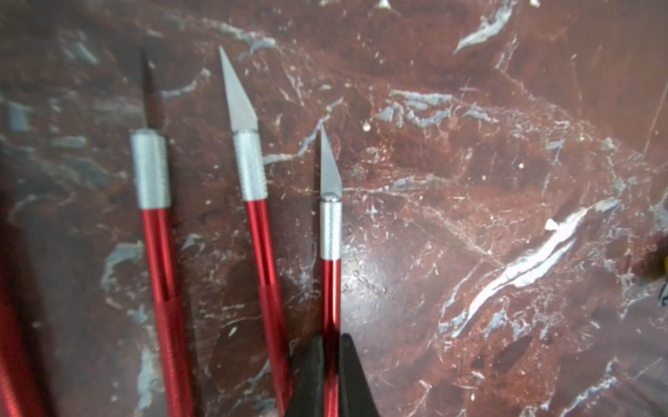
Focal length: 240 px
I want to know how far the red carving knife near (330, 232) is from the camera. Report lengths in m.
Looks like 0.089 meters.

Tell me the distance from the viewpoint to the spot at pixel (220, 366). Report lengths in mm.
I'd estimate 88 millimeters.

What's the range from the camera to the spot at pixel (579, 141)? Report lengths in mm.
Around 129 millimeters.

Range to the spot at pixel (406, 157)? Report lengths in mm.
100 millimeters.

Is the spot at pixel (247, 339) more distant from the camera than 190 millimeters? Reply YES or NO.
NO.

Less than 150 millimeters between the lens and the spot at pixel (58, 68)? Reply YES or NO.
YES.

